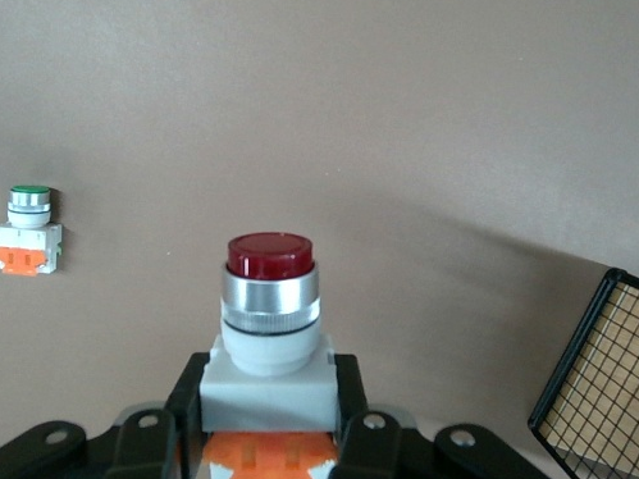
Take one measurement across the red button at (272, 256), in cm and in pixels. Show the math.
Physical span ≈ 2.3 cm
Opposite edges: (228, 256), (311, 256)
Span in pixels = 311 - 228 = 83 px
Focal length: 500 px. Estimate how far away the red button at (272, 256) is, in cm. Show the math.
Distance = focal length * physical span / span in pixels = 500 * 2.3 / 83 = 13.9 cm
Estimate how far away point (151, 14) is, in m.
0.358
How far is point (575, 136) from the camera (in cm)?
39.1
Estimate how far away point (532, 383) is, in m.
0.427
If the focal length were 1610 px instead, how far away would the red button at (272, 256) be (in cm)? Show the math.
Distance = focal length * physical span / span in pixels = 1610 * 2.3 / 83 = 44.6 cm
